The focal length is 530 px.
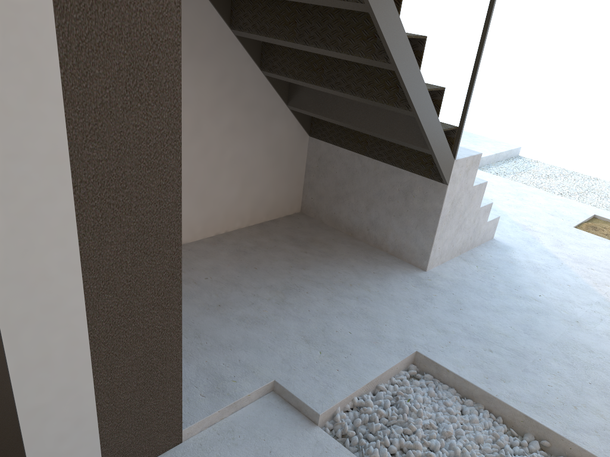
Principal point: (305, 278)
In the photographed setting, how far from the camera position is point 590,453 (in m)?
2.11

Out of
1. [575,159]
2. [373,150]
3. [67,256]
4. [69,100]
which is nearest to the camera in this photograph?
[69,100]

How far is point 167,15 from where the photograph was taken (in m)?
1.27

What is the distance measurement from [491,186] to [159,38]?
14.7 ft

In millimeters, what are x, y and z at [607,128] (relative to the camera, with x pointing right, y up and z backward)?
(7658, 3794, -13295)

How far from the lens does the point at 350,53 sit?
2410 millimetres

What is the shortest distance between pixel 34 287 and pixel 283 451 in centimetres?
112

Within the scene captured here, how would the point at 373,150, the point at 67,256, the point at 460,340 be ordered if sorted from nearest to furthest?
the point at 67,256, the point at 460,340, the point at 373,150

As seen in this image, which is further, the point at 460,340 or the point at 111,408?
the point at 460,340

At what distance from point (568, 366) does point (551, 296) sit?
752mm

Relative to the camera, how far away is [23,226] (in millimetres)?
1232

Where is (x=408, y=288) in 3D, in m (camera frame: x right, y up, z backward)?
(0.62, -0.06, -3.14)

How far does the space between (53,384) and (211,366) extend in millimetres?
893

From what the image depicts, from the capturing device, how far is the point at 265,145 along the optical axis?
137 inches

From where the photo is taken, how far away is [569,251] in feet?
12.9

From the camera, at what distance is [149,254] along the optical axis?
1.53 m

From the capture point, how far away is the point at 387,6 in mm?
2076

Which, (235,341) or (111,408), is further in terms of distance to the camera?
(235,341)

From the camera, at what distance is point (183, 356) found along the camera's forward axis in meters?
2.35

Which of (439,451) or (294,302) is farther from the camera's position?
(294,302)

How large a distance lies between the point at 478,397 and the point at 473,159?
1505 mm

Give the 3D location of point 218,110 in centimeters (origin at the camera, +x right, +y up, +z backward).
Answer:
(-51, 99, -310)

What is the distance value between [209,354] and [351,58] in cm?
151
